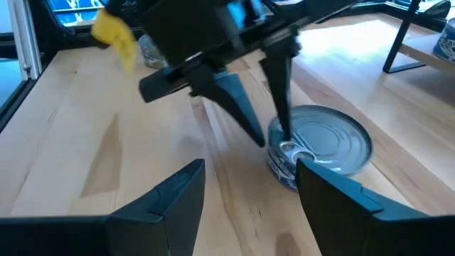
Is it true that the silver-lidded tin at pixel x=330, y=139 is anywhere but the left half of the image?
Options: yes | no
yes
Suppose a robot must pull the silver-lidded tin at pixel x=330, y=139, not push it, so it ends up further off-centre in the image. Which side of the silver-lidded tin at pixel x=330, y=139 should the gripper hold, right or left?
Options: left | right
right
